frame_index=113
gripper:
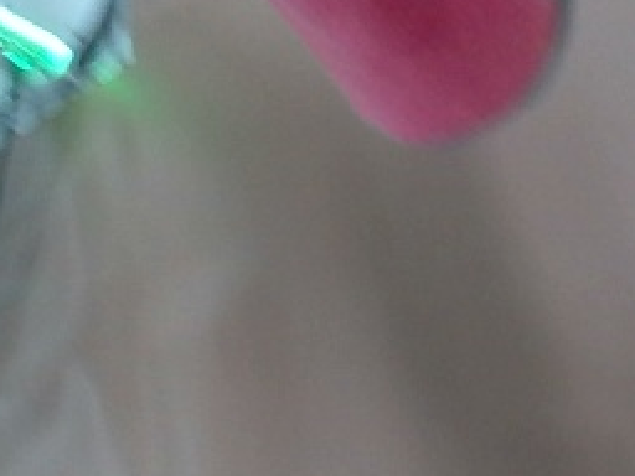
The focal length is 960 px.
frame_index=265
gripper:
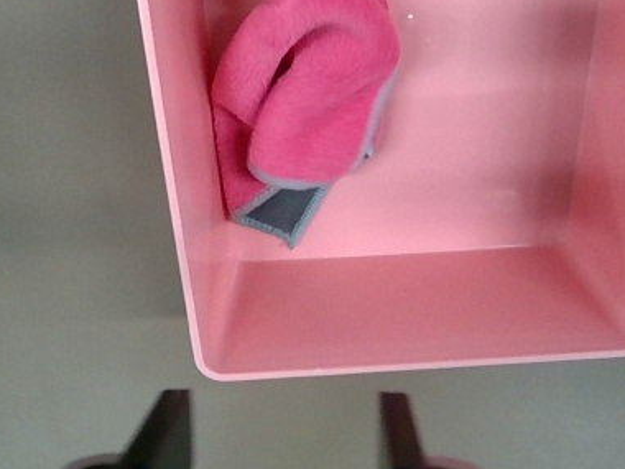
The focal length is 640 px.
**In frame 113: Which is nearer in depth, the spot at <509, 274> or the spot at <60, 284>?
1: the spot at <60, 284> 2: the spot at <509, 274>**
2

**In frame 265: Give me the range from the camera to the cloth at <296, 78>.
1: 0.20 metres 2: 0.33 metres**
2

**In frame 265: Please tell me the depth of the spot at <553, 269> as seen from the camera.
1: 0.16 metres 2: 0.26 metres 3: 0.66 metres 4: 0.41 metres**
4

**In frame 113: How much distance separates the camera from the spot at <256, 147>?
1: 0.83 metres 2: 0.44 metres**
1

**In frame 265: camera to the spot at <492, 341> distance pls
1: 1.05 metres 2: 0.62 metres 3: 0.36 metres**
3

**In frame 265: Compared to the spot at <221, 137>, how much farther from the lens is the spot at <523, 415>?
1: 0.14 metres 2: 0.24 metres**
1

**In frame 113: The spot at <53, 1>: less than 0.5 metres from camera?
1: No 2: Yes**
1

